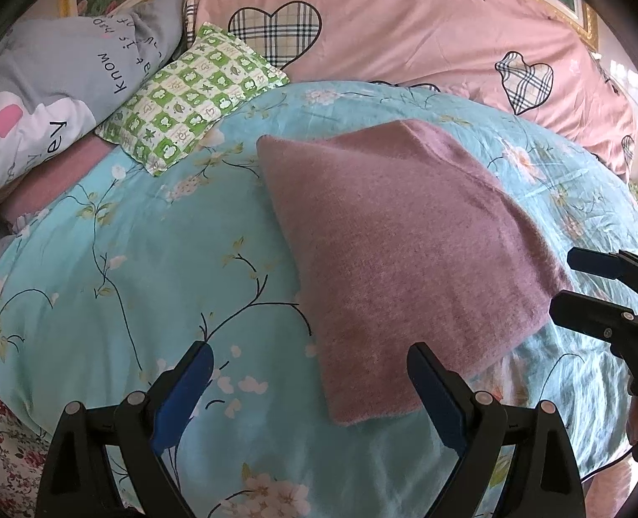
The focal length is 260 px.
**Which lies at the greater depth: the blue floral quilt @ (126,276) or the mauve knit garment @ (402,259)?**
The blue floral quilt.

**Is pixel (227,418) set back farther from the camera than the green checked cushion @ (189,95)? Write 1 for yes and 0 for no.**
0

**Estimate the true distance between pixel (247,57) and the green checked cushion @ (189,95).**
0.166 meters.

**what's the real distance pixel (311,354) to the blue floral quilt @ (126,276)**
0.200 meters.

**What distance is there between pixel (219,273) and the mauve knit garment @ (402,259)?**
0.149 meters.

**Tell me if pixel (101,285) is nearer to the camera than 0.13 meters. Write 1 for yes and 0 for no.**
0

